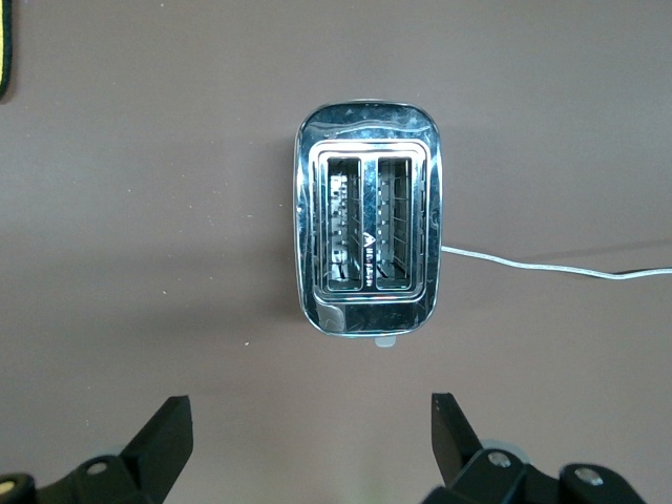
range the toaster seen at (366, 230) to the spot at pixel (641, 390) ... 23.1 in
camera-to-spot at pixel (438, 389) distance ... 25.7 in
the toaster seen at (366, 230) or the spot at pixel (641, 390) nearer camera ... The toaster seen at (366, 230)
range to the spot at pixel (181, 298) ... 24.0 in
